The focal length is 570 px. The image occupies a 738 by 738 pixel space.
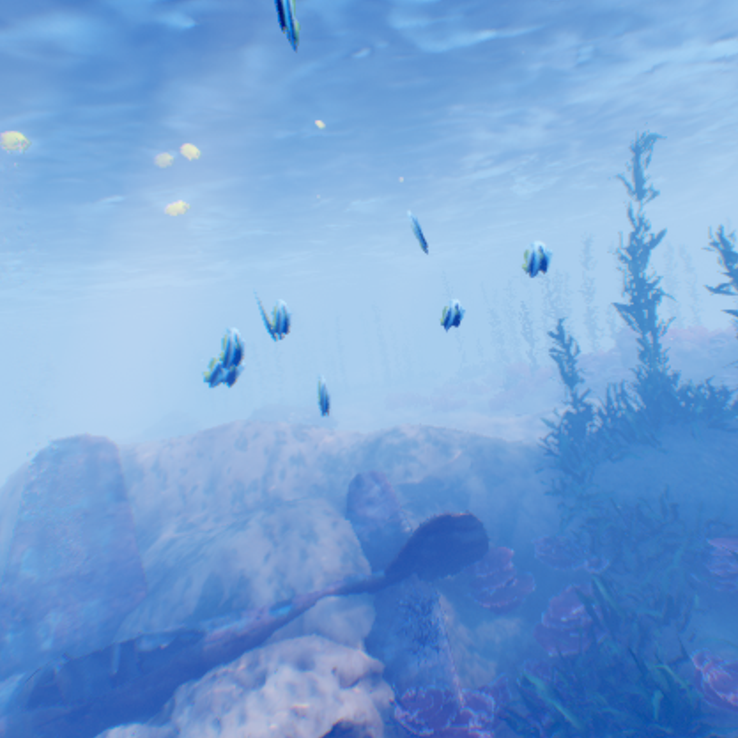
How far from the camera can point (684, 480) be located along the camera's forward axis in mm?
11120

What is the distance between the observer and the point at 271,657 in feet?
32.2

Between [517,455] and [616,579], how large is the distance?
3874 millimetres

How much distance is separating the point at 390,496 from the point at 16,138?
11.9 metres

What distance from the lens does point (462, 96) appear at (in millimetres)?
18285

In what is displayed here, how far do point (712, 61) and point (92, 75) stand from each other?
19.3 m

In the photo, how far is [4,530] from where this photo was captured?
54.6ft

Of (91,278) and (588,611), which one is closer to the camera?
(588,611)

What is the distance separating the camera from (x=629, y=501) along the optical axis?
36.5 feet

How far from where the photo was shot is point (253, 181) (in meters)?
25.6

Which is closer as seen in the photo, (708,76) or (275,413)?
(708,76)

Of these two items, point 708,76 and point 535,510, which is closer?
point 535,510

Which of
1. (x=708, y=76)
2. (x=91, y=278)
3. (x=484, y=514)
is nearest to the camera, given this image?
(x=484, y=514)

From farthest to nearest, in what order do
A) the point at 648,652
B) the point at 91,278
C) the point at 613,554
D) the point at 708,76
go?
the point at 91,278
the point at 708,76
the point at 613,554
the point at 648,652

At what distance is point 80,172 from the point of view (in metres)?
21.6

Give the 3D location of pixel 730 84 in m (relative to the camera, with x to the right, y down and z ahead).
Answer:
(14.48, -11.42, 19.96)

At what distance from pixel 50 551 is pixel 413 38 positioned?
14.5 meters

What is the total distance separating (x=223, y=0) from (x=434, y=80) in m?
7.26

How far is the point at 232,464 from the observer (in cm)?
1626

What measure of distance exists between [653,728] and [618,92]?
20099 millimetres

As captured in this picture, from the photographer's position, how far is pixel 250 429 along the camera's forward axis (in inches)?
674

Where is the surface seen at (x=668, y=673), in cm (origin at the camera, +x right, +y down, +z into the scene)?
(421, 422, 785)

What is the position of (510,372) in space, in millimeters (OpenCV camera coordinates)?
(8013, 129, 30933)
